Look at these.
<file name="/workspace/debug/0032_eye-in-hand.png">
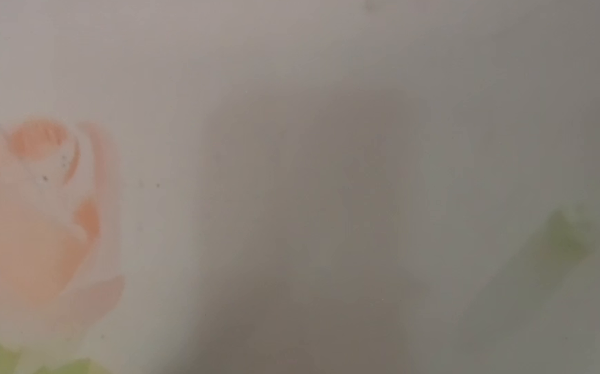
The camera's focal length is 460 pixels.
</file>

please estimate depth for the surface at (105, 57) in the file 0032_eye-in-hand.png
9.0 centimeters.
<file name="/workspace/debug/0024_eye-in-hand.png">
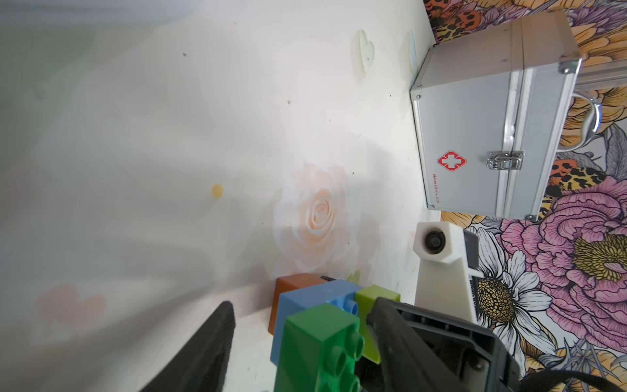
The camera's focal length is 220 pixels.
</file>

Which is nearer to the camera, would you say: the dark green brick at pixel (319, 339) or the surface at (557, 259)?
The dark green brick at pixel (319, 339).
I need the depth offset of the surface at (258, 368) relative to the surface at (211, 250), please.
2.7 centimeters.
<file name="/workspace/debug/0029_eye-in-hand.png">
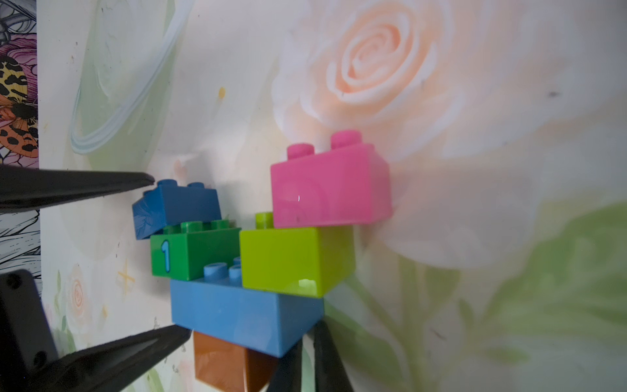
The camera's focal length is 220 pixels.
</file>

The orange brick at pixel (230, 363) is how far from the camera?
8.4 centimeters.
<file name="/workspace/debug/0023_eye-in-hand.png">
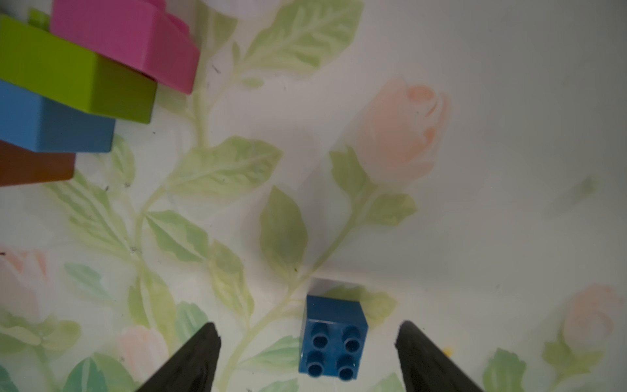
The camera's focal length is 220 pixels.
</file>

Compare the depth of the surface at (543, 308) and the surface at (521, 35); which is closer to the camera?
The surface at (521, 35).
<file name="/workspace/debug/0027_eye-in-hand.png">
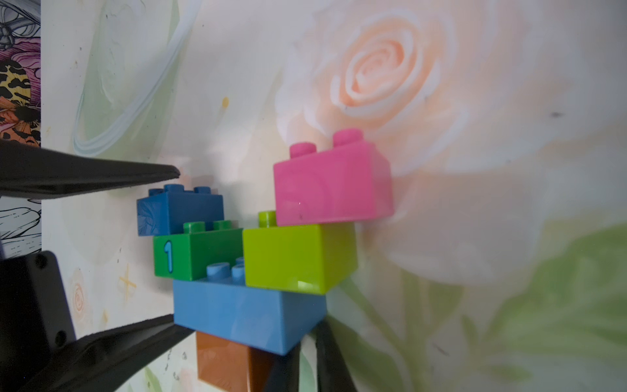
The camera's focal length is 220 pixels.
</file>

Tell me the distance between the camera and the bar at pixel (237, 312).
8.2 centimeters.
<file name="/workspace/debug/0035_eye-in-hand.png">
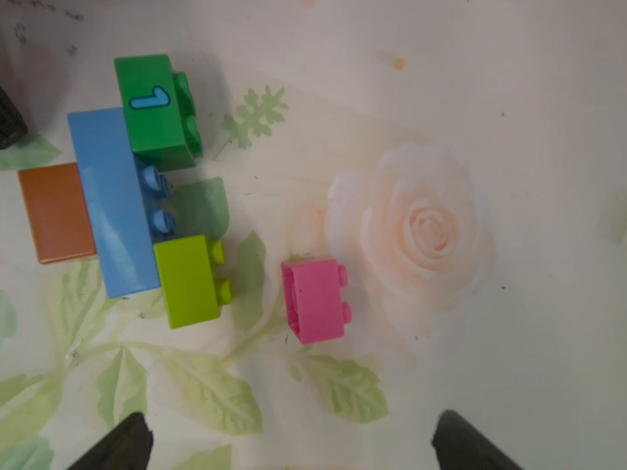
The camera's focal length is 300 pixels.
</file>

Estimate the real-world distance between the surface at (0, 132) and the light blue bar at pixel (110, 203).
6.1 centimeters.
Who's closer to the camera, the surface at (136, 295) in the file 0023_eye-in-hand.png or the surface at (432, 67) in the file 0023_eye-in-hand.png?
The surface at (432, 67) in the file 0023_eye-in-hand.png.
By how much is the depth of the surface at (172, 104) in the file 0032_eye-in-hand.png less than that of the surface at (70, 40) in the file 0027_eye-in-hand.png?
18.7 centimeters.
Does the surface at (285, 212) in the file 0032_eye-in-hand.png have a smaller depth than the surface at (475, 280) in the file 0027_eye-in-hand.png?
No.
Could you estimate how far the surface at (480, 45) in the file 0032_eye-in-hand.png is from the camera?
9.2 centimeters.
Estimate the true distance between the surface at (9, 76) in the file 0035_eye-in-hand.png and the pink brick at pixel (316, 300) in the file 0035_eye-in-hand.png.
16.4 centimeters.
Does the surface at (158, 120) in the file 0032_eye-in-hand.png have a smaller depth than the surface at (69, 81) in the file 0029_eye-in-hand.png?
Yes.
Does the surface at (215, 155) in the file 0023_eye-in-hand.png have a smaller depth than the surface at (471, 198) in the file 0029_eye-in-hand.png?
No.
